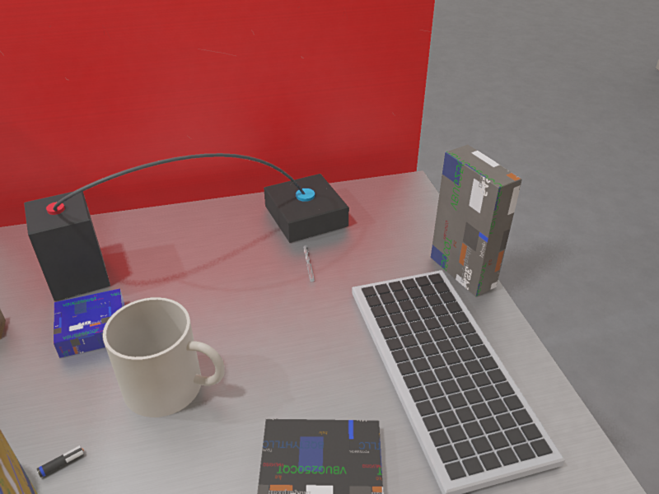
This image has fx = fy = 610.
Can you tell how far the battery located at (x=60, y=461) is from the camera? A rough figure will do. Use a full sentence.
The distance from the camera to the battery located at (x=60, y=461) comes out to 24 inches.
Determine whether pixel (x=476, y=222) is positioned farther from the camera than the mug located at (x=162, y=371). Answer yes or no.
Yes.
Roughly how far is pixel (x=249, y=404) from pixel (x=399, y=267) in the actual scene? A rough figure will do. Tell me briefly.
The Euclidean distance from pixel (x=249, y=404) to pixel (x=399, y=267) measures 12 inches.
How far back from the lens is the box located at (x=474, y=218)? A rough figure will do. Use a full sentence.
Along the camera's viewing axis, the box located at (x=474, y=218) is 30 inches out.
